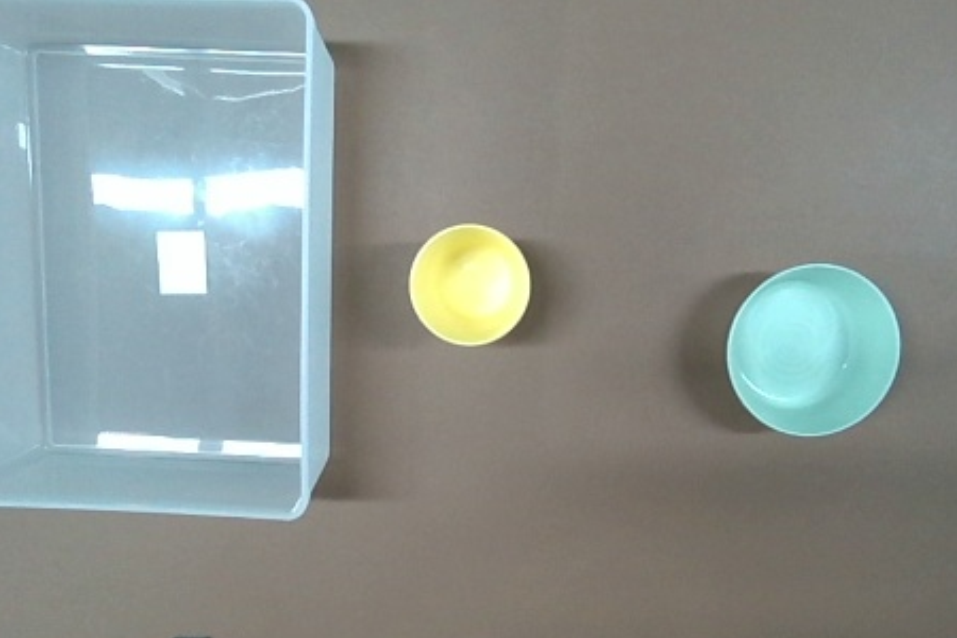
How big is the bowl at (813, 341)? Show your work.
Real size ≈ 11.7 cm
Edges: (728, 349), (900, 349)
Size in the image = 900 - 728 = 172 px
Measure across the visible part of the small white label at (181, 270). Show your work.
Real size ≈ 4.7 cm
Edges: (180, 230), (183, 293)
Size in the image = √((183 - 180)² + (293 - 230)²) = 63 px
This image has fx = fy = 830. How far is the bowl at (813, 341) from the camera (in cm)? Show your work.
Distance from the camera = focal length × real size / size in the image = 830 × 11.7 / 172 = 56.5 cm
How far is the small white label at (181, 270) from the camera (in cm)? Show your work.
Distance from the camera = focal length × real size / size in the image = 830 × 4.7 / 63 = 61.9 cm
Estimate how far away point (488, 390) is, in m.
0.62
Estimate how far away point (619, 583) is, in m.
0.64
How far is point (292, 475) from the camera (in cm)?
59.9
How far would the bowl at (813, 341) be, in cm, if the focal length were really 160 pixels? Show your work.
Distance from the camera = focal length × real size / size in the image = 160 × 11.7 / 172 = 10.9 cm
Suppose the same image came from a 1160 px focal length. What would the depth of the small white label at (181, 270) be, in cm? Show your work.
Distance from the camera = focal length × real size / size in the image = 1160 × 4.7 / 63 = 86.5 cm
